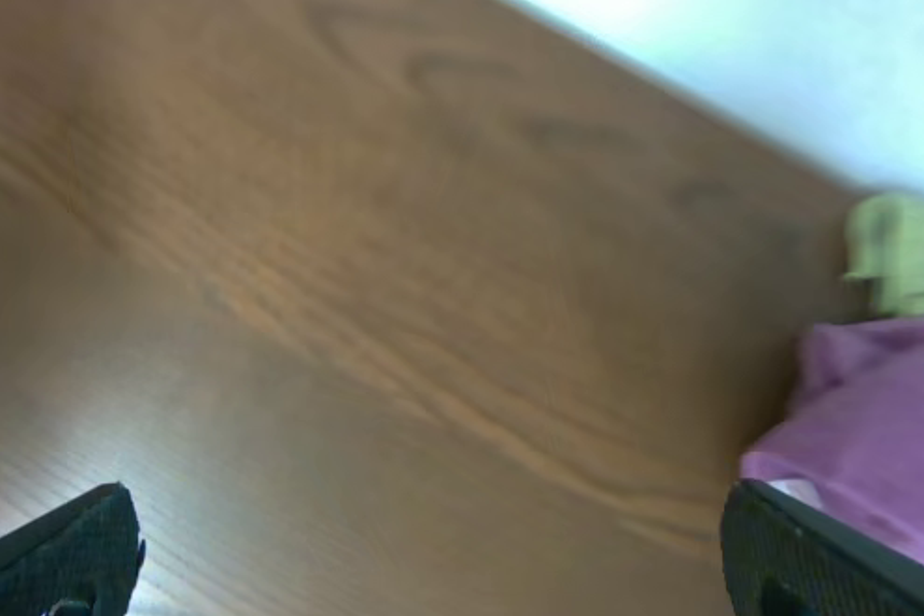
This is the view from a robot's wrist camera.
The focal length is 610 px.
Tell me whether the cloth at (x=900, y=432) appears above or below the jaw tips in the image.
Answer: The cloth at (x=900, y=432) appears above the jaw tips in the image.
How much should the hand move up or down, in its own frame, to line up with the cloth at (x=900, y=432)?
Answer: It's 17.1 cm down in the gripper's frame.
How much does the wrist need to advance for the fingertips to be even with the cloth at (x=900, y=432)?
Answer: I'd say 26.1 cm.
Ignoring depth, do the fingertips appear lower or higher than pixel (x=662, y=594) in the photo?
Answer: The fingertips are higher in the photo.
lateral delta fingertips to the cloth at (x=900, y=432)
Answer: Around 32.0 cm to the right.
